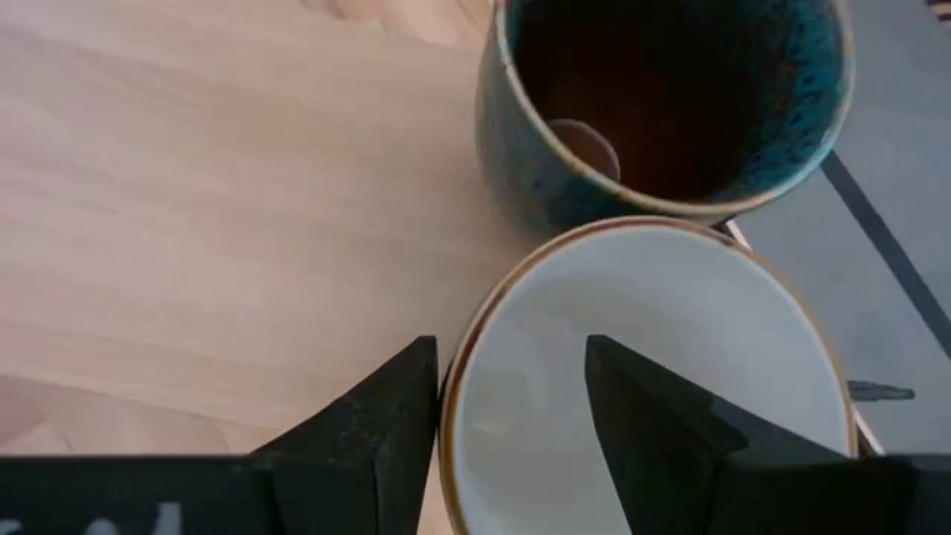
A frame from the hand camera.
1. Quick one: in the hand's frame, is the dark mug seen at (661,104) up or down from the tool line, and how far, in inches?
up 2
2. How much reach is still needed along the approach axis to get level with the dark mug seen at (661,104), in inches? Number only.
4
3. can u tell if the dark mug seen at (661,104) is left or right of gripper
right
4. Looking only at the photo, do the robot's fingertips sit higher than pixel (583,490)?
yes
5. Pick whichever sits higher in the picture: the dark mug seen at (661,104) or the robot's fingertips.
the dark mug seen at (661,104)
